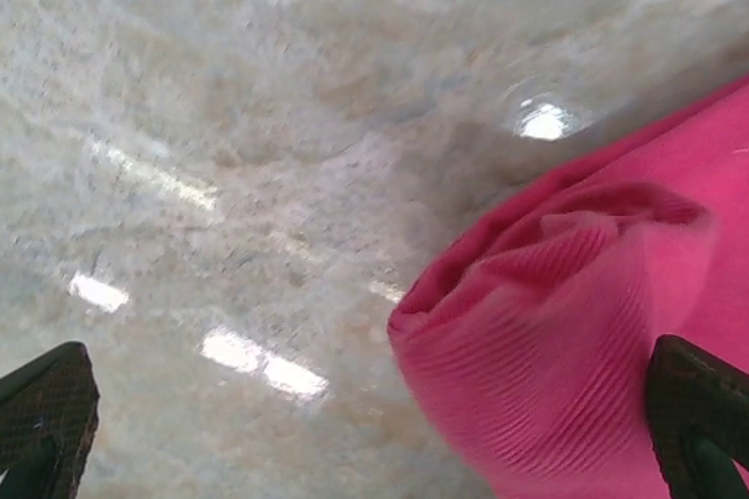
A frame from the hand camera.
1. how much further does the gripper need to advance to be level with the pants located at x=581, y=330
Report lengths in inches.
0.3
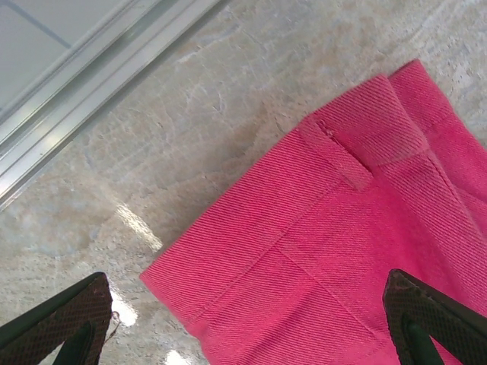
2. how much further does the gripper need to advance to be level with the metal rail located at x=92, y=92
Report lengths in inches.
4.9
